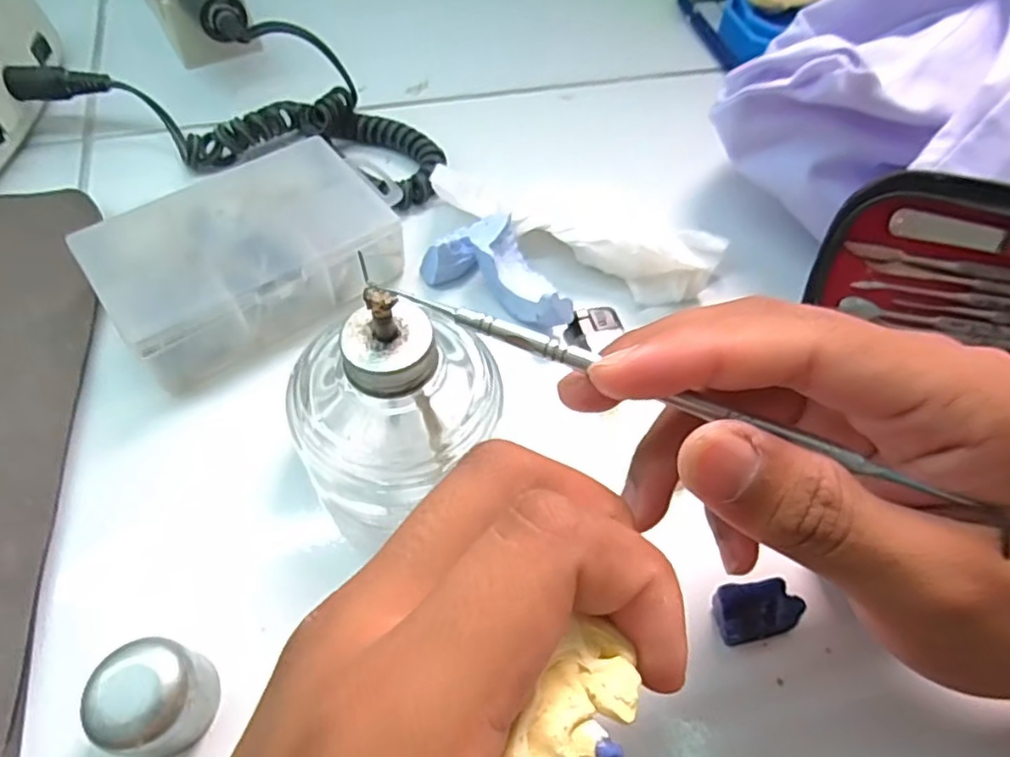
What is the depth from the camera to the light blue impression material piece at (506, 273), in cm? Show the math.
Edges: (471, 223), (550, 333)
Real span across the line of sight: about 6.1 cm
Apparent span = sqrt((550 - 471)^2 + (333 - 223)^2) = 135 px
Focal length: about 640 px
Distance = focal length * real span / apparent span = 640 * 6.1 / 135 = 28.9 cm
